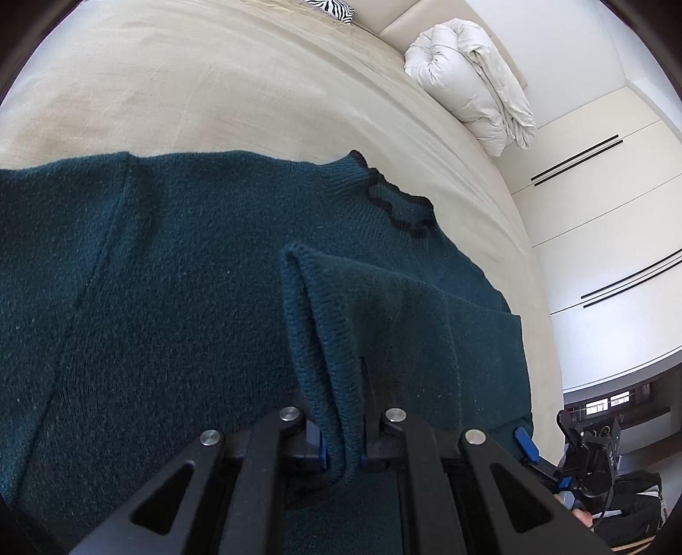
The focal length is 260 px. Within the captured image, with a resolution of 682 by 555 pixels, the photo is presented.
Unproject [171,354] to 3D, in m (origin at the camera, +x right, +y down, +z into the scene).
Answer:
(-0.066, 0.024, 0.083)

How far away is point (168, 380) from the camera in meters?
0.08

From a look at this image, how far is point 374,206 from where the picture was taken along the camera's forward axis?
0.20m

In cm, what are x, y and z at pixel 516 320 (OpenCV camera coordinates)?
(26.8, 4.2, 33.2)

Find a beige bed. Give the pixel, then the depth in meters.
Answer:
(213, 86), 0.139 meters

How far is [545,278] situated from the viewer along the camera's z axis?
54.48 inches

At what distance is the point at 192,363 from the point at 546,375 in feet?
2.60

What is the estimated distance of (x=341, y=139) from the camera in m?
0.21

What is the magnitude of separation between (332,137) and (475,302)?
0.24 m

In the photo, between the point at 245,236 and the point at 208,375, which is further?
the point at 245,236

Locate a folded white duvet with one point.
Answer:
(473, 81)

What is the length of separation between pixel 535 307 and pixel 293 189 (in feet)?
2.40

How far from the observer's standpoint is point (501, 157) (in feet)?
5.70

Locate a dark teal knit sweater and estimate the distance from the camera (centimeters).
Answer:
[179, 299], 9.1 centimeters

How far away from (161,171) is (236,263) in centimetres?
6.3

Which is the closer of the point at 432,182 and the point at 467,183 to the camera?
the point at 432,182

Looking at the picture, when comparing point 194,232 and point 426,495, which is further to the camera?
point 194,232

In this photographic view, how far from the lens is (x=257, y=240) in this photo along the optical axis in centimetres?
12.2

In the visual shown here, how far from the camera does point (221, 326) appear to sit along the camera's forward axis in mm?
100

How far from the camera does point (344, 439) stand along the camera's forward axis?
74 mm
